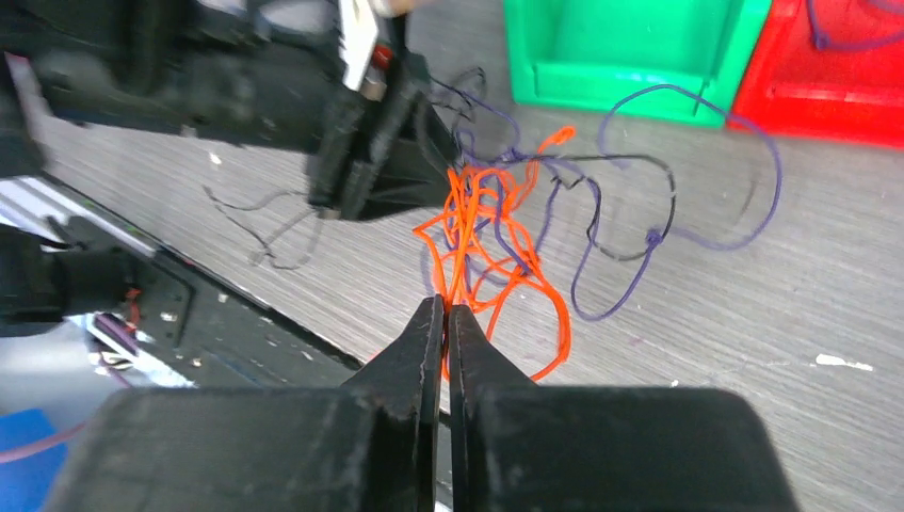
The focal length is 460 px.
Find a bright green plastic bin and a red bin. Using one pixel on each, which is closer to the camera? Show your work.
Bright green plastic bin: pixel (594, 48), depth ≈ 29.6 cm
Red bin: pixel (823, 91), depth ≈ 21.7 cm
Comparison: 21.7 < 29.6
Closer to the camera: red bin
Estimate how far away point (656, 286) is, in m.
0.292
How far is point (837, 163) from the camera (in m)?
0.254
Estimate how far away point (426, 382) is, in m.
0.082
